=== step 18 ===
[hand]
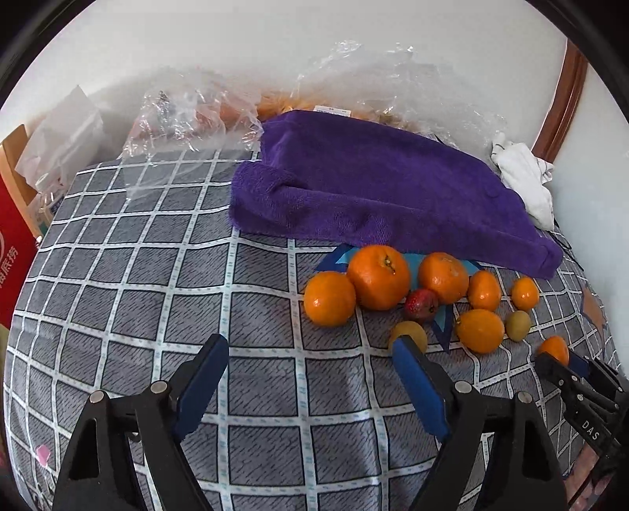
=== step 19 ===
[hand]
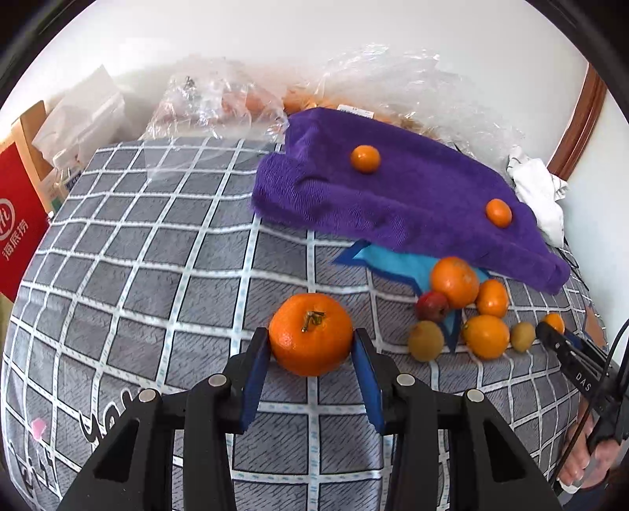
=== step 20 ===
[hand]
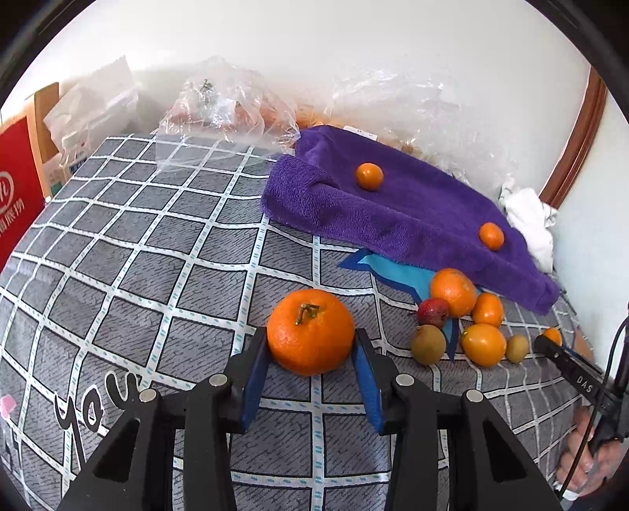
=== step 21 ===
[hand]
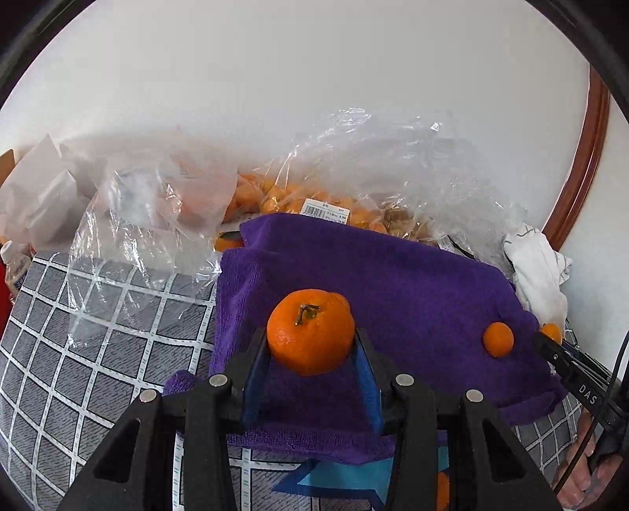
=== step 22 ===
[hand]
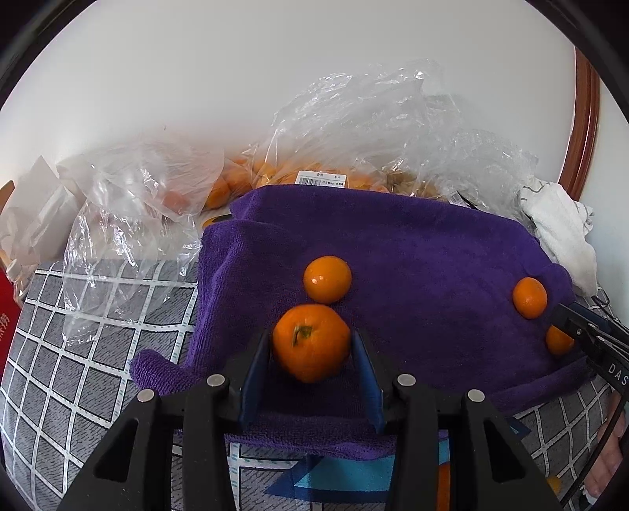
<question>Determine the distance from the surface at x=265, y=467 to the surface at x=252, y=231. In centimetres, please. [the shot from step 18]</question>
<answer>I'd say 15.2 centimetres.</answer>
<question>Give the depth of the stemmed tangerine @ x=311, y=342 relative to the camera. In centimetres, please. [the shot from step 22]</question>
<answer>About 10.2 centimetres.</answer>
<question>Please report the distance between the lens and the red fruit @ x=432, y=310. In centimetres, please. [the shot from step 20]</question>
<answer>Around 14.7 centimetres.</answer>
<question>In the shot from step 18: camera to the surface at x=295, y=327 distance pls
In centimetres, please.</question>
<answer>Maybe 13.9 centimetres.</answer>
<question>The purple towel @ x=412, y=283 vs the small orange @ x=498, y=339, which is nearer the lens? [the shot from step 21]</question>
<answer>Closer: the small orange</answer>
